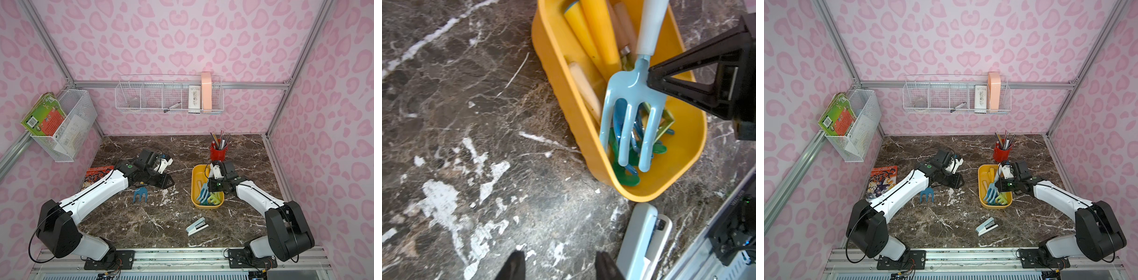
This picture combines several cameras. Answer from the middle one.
> Does the yellow storage box at pixel <548, 39> lie left or right of the jaws? Return JSON.
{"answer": "left"}
> Determine if the light blue hand rake at pixel <630, 92> is positioned left of the end effector. Return JSON.
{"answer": false}
> Along the tool's pointing axis, how far past the tip is the light blue hand rake at pixel <630, 92>? [m] Return JSON.
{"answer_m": 0.173}
